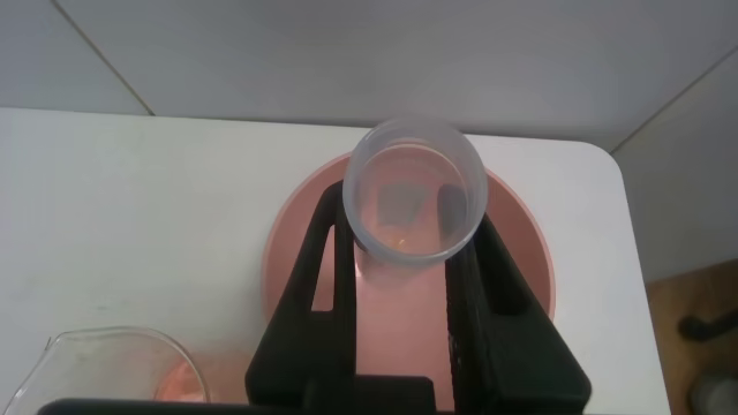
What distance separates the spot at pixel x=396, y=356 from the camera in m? 0.235m
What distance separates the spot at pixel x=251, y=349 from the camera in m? 0.244m
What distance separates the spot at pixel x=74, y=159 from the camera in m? 0.298m
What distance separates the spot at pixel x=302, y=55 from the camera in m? 0.241m
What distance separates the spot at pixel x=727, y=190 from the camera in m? 0.396m
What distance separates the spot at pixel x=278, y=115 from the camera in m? 0.303m
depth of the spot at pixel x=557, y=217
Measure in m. 0.279m
